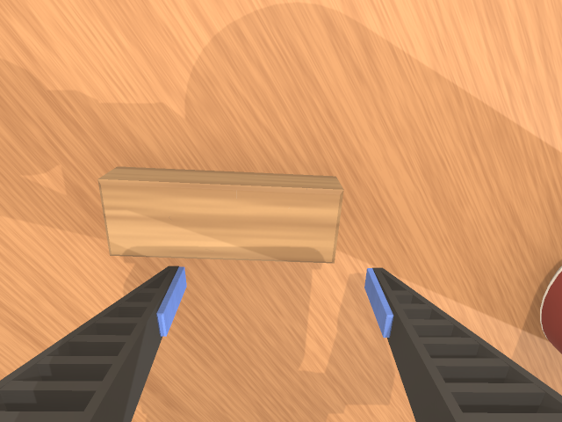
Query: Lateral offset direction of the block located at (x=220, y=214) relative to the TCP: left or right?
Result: left
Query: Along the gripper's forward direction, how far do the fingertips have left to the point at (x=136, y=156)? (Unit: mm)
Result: 15 millimeters
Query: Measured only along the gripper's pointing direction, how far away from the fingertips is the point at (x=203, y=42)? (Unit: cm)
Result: 1.6 centimeters
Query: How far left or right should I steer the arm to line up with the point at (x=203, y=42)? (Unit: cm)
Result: 2.2 centimeters to the left
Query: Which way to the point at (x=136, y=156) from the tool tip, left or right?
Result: left
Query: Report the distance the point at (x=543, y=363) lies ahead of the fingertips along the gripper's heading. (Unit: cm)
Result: 1.6 centimeters
